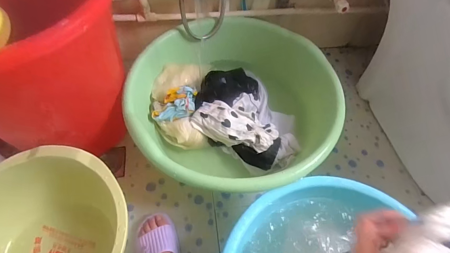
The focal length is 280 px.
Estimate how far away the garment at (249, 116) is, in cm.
83.1
